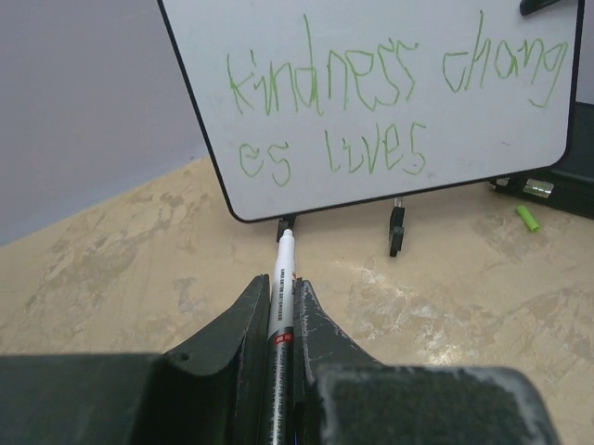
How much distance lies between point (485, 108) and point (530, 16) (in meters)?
0.090

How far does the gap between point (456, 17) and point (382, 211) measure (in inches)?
10.19

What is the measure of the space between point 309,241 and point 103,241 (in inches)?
12.30

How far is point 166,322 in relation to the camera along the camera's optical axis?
0.439 metres

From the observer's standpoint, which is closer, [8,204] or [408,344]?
[408,344]

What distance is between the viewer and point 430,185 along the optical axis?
0.443m

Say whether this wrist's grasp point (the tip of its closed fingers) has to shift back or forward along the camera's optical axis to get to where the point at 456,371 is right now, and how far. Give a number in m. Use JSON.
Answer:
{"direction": "back", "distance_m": 0.114}

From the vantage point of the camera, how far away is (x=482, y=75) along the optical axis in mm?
379

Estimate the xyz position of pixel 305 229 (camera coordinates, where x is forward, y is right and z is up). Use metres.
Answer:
(0.521, 0.004, -0.005)

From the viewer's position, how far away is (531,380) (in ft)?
1.168

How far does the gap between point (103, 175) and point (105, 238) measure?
13.5 cm

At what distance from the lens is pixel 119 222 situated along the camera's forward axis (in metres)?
0.568

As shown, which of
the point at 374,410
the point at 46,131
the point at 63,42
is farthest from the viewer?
the point at 46,131

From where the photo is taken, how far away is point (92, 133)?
57.1cm

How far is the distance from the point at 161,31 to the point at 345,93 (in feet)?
1.108

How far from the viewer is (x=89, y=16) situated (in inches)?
19.12

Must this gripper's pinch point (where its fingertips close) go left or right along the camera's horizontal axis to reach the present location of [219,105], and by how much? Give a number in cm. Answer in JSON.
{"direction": "left", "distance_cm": 8.5}

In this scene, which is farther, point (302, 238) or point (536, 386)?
point (302, 238)

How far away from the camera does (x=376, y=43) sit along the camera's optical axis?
0.370 m

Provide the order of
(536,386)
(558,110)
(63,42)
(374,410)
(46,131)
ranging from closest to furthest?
1. (374,410)
2. (536,386)
3. (558,110)
4. (63,42)
5. (46,131)

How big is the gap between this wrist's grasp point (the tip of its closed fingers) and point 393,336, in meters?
0.292

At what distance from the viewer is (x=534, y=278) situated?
43.4 cm

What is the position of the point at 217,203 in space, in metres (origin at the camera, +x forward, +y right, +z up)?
(0.576, -0.136, 0.035)

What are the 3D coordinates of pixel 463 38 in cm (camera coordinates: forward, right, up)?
(36.3, 16.3, 19.0)

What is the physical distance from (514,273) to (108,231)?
57.6 centimetres

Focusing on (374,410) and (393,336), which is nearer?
(374,410)

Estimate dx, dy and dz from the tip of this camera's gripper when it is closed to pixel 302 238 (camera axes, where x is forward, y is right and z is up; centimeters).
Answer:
(36.2, 0.7, 0.6)
